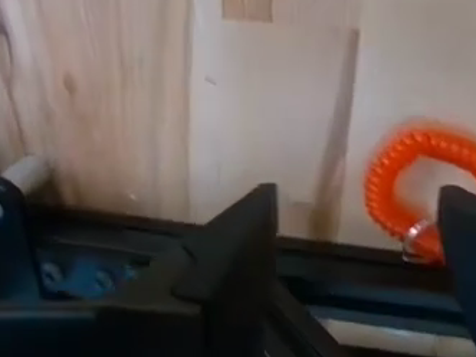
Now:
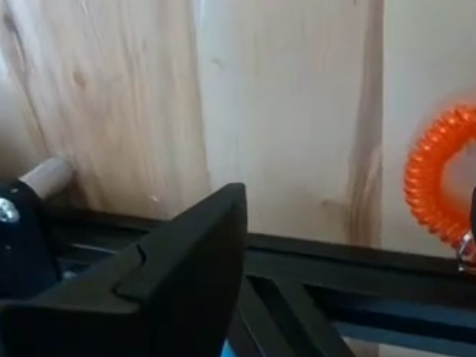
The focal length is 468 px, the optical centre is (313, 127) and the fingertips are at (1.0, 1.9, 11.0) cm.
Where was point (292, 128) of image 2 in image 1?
[272, 140]
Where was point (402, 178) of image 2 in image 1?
[362, 185]
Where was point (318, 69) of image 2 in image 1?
[299, 92]
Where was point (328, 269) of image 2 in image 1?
[301, 262]
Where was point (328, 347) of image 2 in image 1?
[311, 333]
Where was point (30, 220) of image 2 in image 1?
[14, 218]
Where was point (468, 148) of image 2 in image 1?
[416, 162]
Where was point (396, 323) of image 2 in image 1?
[351, 304]
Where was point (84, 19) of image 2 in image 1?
[82, 30]
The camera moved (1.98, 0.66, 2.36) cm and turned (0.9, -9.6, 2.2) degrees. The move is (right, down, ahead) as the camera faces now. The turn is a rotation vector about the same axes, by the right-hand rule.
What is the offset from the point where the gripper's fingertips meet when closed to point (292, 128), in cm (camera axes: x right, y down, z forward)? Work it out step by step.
Match in image 1: (272, 140)
Lens distortion: small
Without the rotation = (272, 140) rotated by (-0.9, 9.6, -2.2) degrees = (351, 147)
Parallax in x = 351 - 292 = 59 px
Pixels from centre = 351 - 313 = 38 px
Depth = (focal length × move right - pixels from centre × move ahead) / parallax = (468 × 1.98 - 38 × 2.36) / 59 = (926.64 - 89.68) / 59 = 836.96 / 59 = 14.2 cm
Right of the camera = (x - centre x) × depth / focal length = (292 - 313) × 14.2 / 468 = -0.6 cm
Down from the camera = (y - centre y) × depth / focal length = (128 - 127) × 14.2 / 468 = 0.0 cm
Offset = (right, down, depth) - fingertips = (-0.6, 0.0, 14.2) - (1.0, 1.9, 11.0) = (-1.6, -1.9, 3.2) cm
Would closing now pinch that exact spot? no
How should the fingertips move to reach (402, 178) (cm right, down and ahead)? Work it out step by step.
Match in image 1: (362, 185)
Lens distortion: small
Without the rotation = (362, 185) rotated by (-0.9, 9.6, -2.2) degrees = (446, 191)
Parallax in x = 446 - 402 = 44 px
Pixels from centre = 446 - 313 = 133 px
Depth = (focal length × move right - pixels from centre × move ahead) / parallax = (468 × 1.98 - 133 × 2.36) / 44 = (926.64 - 313.88) / 44 = 612.76 / 44 = 13.9 cm
Right of the camera = (x - centre x) × depth / focal length = (402 - 313) × 13.9 / 468 = 2.6 cm
Down from the camera = (y - centre y) × depth / focal length = (178 - 127) × 13.9 / 468 = 1.5 cm
Offset = (right, down, depth) - fingertips = (2.6, 1.5, 13.9) - (1.0, 1.9, 11.0) = (1.6, -0.4, 2.9) cm
Would closing now pinch that exact spot? no
